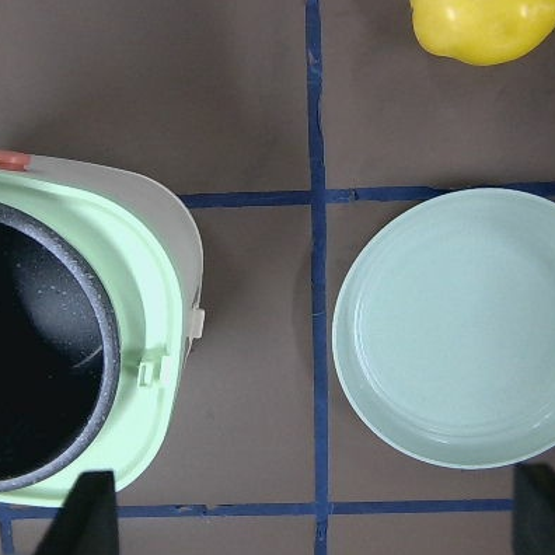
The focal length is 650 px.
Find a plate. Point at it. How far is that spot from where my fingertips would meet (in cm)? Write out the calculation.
Where the fingertips would meet: at (311, 484), depth ≈ 16.0 cm
Plate: at (478, 344), depth ≈ 46.2 cm
Ahead = object depth − fingertip depth = 46.2 − 16.0 = 30.2 cm
Right of the fingertips ≈ 14.0 cm
Down from the fingertips ≈ 1.4 cm
Distance = √(ahead² + right² + down²) = √(30.2² + 14.0² + 1.4²) = 33.3 cm
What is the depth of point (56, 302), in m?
0.398
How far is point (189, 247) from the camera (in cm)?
37.5
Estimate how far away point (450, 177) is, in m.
0.448
